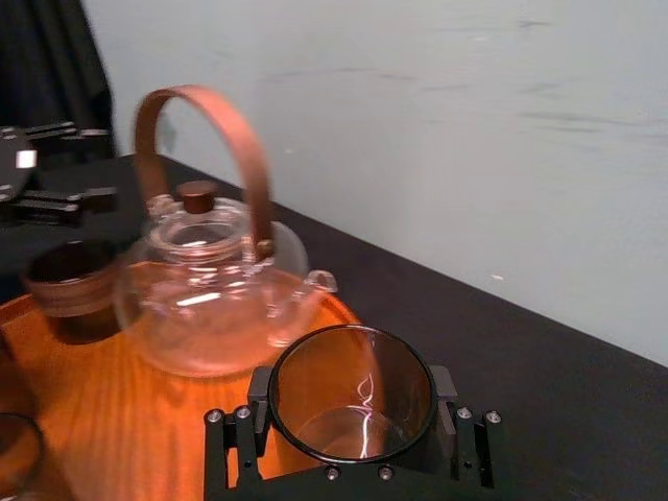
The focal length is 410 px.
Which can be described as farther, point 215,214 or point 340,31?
point 340,31

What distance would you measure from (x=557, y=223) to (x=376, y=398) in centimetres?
23.0

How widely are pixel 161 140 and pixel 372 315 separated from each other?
2.057ft

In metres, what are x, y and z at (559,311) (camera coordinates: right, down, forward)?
(0.195, 0.048, 0.357)

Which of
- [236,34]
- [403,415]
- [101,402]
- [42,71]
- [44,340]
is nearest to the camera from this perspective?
[403,415]

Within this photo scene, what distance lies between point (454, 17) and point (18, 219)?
1.193 ft

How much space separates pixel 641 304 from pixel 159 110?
377 mm

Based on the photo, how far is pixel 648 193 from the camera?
28.1 cm

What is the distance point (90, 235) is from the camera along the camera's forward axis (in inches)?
19.66

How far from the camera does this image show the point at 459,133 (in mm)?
361

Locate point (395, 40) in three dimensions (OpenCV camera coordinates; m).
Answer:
(0.053, -0.197, 0.371)

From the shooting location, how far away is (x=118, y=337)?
32.9 cm

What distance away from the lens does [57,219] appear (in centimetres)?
29.1

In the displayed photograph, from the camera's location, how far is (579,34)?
27.5cm

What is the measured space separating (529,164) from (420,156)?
10.4cm

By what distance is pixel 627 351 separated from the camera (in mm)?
318

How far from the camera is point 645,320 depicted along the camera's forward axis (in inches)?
12.28

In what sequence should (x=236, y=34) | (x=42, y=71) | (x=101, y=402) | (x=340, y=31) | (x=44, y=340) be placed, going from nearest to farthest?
(x=101, y=402) < (x=44, y=340) < (x=340, y=31) < (x=236, y=34) < (x=42, y=71)

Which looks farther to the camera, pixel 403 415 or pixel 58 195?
pixel 58 195

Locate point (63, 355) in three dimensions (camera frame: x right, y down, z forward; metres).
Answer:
(-0.209, 0.076, 0.312)

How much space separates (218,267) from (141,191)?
444mm

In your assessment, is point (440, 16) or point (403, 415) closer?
point (403, 415)

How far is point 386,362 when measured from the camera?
188 millimetres
